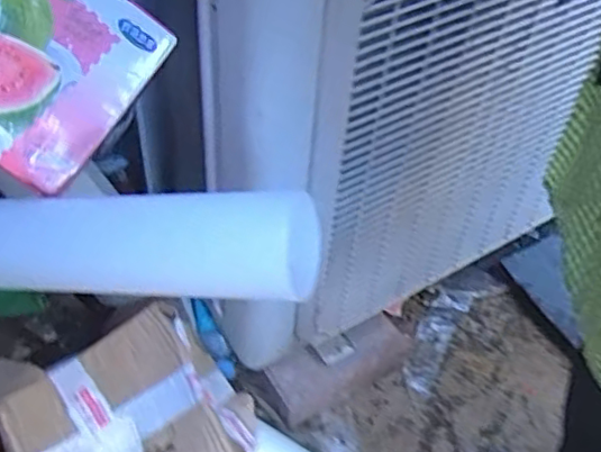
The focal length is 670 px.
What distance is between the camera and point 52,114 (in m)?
0.566

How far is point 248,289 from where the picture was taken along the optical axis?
515 millimetres

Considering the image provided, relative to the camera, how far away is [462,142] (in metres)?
0.765

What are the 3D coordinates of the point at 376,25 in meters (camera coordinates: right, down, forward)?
(0.062, -0.167, 0.555)

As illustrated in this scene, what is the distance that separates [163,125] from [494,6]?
0.422 metres

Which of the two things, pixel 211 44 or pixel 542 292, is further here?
pixel 542 292

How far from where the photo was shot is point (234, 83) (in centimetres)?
58.7

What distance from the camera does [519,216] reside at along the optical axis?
1008 millimetres

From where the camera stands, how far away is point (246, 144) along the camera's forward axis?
62.4 centimetres

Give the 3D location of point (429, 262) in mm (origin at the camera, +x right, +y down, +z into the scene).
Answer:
(171, 47, 937)

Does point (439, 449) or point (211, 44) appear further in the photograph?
point (439, 449)

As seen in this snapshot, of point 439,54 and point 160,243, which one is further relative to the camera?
point 439,54

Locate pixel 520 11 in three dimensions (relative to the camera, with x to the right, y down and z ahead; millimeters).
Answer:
(212, -210, 667)

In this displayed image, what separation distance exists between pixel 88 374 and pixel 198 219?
1.017ft

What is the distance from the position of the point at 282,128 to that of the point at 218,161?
0.120 m

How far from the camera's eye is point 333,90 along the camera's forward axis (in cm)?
59.2

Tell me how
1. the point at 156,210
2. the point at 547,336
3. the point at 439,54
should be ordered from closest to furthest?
the point at 156,210
the point at 439,54
the point at 547,336

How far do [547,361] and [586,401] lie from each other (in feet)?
1.267

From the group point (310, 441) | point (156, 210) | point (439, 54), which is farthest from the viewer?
point (310, 441)

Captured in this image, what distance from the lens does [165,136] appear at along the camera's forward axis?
85.8 cm

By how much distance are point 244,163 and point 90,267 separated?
17.8 centimetres

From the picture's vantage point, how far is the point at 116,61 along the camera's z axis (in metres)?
0.581

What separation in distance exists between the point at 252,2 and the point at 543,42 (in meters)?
0.379
